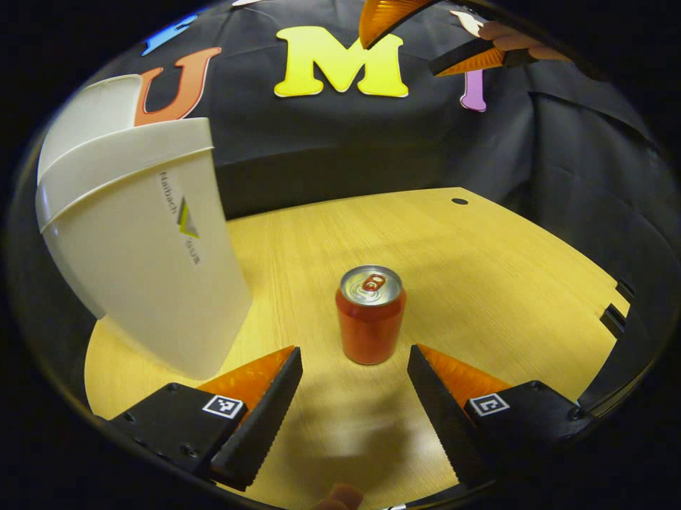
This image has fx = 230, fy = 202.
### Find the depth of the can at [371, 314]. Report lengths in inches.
Its depth is about 6.3 inches.

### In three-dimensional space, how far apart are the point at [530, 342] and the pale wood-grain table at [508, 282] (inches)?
They're about 5.2 inches apart.

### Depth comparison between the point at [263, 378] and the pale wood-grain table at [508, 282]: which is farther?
The pale wood-grain table at [508, 282] is the more distant one.

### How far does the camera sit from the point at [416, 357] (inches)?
Close to 5.0 inches.

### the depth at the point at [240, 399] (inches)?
Roughly 3.0 inches.

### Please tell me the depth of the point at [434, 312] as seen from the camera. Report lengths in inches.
10.8 inches.

